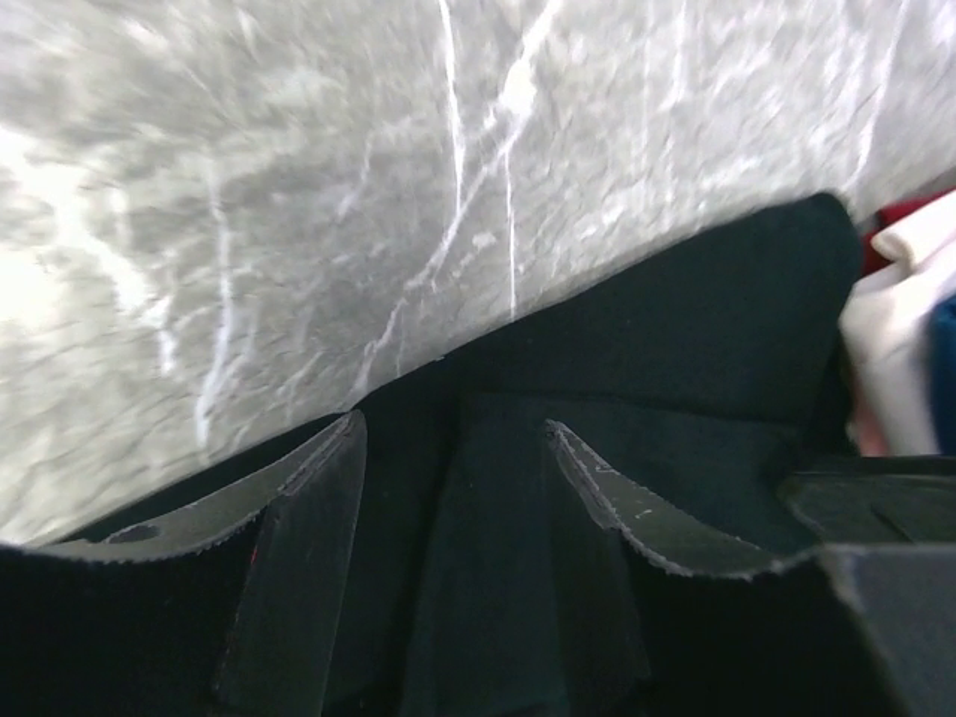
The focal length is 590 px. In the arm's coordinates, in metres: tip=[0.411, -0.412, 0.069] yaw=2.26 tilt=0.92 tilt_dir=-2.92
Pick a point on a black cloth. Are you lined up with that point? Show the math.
Black cloth: pixel (689, 365)
Spot straight below the gripper: (383, 403)
Gap right in the image: about 0.132 m
Gap up in the image: about 0.009 m
Image right, in the arm's axes = (cos(yaw), sin(yaw)) = (cos(2.26), sin(2.26)) = (-0.636, 0.772)
Image up, in the arm's axes = (-sin(yaw), cos(yaw)) = (-0.772, -0.636)
Move = gap right * image right + gap up * image up = 0.132 * (-0.636, 0.772) + 0.009 * (-0.772, -0.636) = (-0.091, 0.096) m
New position = tip + move = (0.411, -0.412) + (-0.091, 0.096) = (0.320, -0.316) m
Distance to move = sqrt((-0.091)^2 + 0.096^2) = 0.132 m
Lined up (within 0.02 m)? 0.132 >= 0.02, so no
